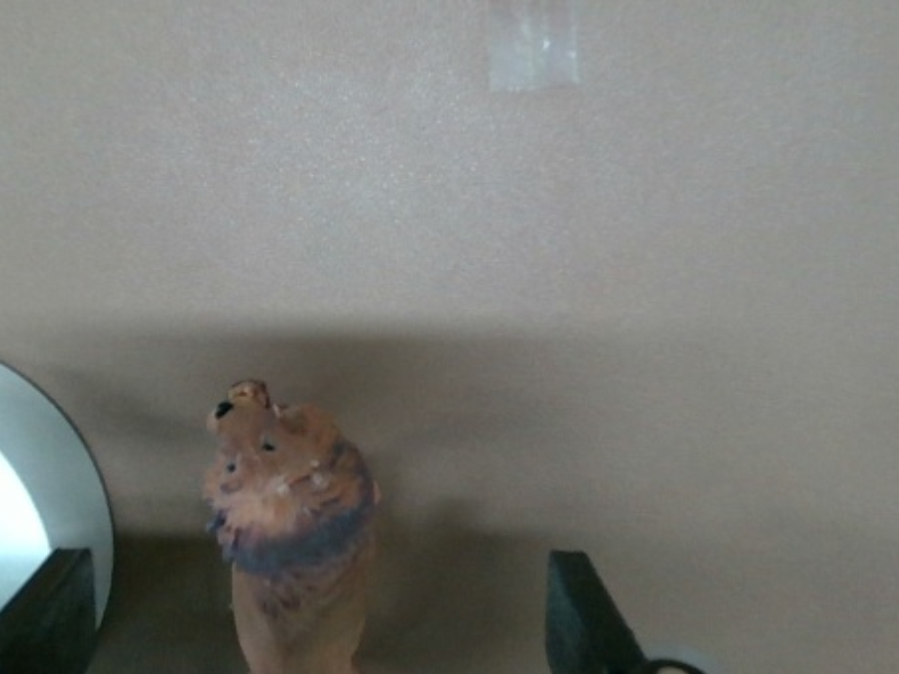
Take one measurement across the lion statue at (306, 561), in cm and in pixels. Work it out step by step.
Actual size ≈ 3.0 cm
Opposite edges: (227, 561), (372, 561)
Apparent size = 372 − 227 = 145 px
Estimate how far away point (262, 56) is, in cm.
20.6
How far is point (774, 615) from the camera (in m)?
0.212
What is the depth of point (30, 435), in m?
0.188
